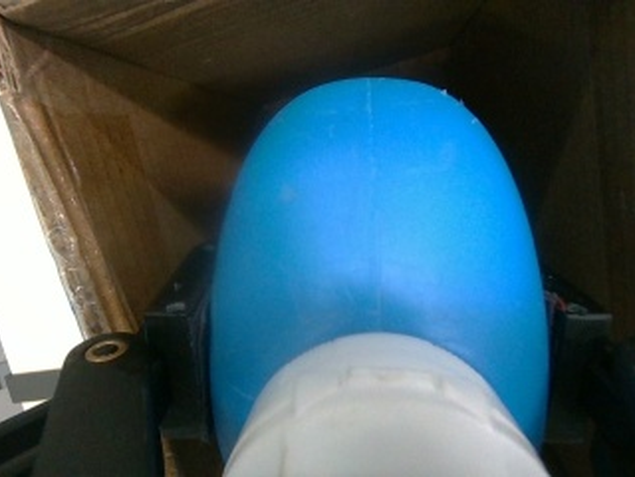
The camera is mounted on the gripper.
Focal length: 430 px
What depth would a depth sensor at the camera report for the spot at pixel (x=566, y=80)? Somewhere near 9.5 centimetres.
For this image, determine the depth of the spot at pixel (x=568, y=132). 9.9 centimetres.
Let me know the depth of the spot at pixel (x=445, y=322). 6.9 centimetres from the camera.
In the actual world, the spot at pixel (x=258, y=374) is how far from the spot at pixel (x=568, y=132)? About 8.6 centimetres.
